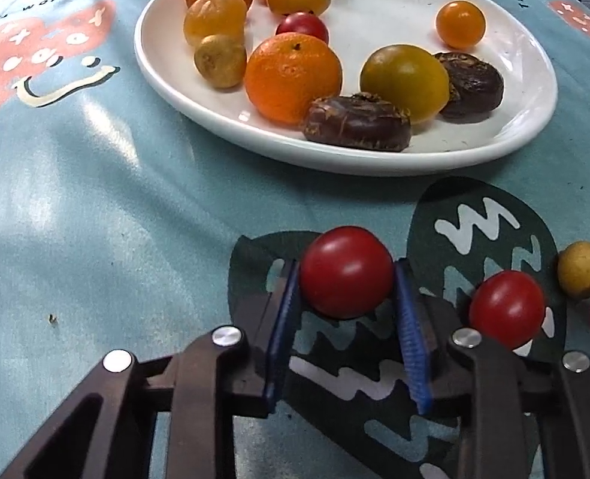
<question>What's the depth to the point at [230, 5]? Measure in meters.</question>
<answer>~0.167m</answer>
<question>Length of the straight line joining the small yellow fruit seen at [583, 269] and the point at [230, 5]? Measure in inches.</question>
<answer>~8.4in</answer>
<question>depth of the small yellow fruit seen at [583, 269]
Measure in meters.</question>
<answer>~0.117m</answer>
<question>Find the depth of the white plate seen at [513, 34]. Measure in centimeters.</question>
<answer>~19.5cm</answer>
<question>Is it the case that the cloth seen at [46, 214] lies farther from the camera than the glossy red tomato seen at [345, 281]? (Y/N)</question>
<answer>Y</answer>
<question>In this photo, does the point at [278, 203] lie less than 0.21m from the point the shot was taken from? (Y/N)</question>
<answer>Y</answer>
